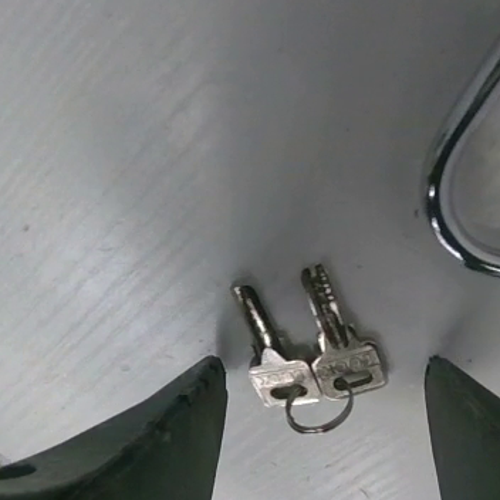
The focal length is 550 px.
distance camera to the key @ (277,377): 153 mm
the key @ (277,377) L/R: left
